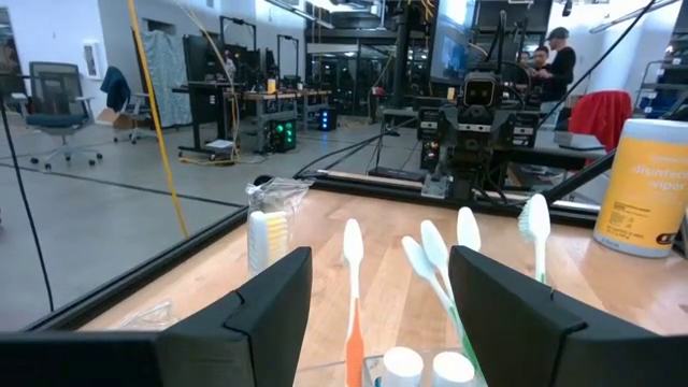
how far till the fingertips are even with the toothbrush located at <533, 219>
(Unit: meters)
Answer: Roughly 0.116 m.
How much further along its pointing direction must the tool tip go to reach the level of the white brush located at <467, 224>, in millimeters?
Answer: Roughly 109 mm.
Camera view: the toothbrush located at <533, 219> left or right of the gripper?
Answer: Right.
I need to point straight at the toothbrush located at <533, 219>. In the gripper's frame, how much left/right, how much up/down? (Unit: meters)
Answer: Right: 0.114 m, then down: 0.038 m.
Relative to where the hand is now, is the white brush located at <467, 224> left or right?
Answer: Right.
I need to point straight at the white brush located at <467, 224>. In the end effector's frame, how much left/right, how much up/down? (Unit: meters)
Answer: Right: 0.067 m, then down: 0.038 m.
